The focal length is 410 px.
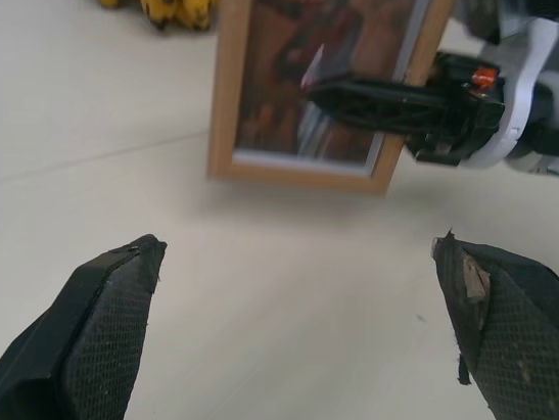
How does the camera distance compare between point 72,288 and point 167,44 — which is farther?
point 167,44

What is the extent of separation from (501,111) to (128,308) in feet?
0.679

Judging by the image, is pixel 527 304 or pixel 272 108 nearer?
pixel 527 304

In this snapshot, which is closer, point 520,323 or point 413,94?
point 520,323

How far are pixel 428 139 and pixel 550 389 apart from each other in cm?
18.6

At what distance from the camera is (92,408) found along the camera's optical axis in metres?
0.063

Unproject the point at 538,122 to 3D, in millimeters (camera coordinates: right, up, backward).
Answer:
(140, 48, -222)

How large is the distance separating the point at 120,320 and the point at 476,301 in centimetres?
7.2

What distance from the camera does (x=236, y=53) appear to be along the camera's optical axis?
0.707 feet

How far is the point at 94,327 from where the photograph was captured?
0.212ft

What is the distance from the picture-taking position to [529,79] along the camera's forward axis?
207 mm

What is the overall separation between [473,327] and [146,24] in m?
0.492

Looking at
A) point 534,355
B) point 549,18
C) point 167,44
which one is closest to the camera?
point 534,355

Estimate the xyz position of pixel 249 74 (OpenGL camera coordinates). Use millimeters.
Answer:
(-16, 75, -222)

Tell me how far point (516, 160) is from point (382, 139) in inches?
3.12

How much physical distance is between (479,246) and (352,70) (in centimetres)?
15.7

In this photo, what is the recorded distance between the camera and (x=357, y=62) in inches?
8.70

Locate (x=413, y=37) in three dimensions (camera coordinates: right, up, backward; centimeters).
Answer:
(7.1, 9.1, -21.6)

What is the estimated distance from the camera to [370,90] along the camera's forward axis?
215 millimetres

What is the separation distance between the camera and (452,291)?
9.5cm

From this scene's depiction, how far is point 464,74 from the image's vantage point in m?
0.217

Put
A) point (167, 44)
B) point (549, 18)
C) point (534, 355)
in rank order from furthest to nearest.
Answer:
point (167, 44)
point (549, 18)
point (534, 355)

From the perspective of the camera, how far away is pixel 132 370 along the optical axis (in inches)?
3.22
